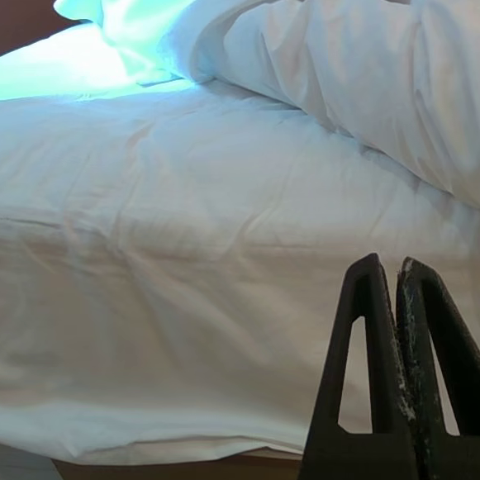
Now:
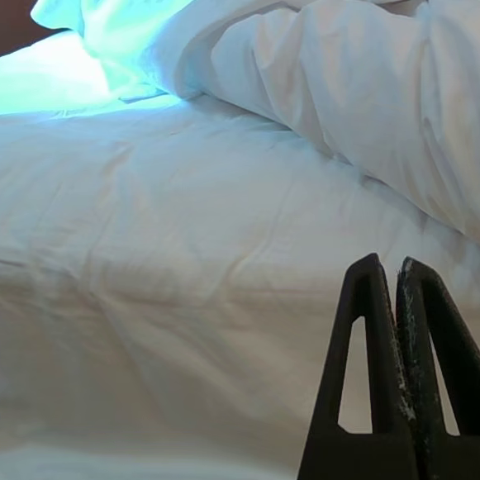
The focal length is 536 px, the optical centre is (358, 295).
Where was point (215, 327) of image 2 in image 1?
[230, 280]
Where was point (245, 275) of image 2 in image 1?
[258, 232]
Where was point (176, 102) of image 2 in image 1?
[190, 86]
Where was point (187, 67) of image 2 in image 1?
[201, 53]
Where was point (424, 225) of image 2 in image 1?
[416, 187]
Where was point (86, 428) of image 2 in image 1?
[110, 380]
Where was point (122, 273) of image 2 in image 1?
[148, 232]
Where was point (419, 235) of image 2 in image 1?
[412, 196]
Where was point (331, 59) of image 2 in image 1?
[334, 41]
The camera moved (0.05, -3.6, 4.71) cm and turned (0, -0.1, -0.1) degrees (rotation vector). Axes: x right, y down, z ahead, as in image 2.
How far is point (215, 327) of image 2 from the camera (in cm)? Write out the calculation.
In image 1: (230, 280)
Lens distortion: small
Without the rotation = (230, 280) rotated by (0, 0.1, 0.1) degrees = (231, 280)
Disparity in y = 280 − 327 = -47 px
Pixels from centre = 280 − 295 = -15 px
Depth = (focal length × move down − pixels from centre × move ahead) ÷ disparity = (536 × (-3.6) − (-15) × 4.71) ÷ (-47) = (-1929.6 − (-70.65)) ÷ (-47) = -1858.95 ÷ (-47) = 39.6 cm
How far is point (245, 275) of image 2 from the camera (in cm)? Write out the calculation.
In image 1: (258, 232)
Lens distortion: small
Without the rotation = (258, 232) rotated by (0, 0.1, 0.1) degrees = (259, 232)
Disparity in y = 232 − 275 = -43 px
Pixels from centre = 232 − 295 = -63 px
Depth = (focal length × move down − pixels from centre × move ahead) ÷ disparity = (536 × (-3.6) − (-63) × 4.71) ÷ (-43) = (-1929.6 − (-296.73)) ÷ (-43) = -1632.87 ÷ (-43) = 38.0 cm
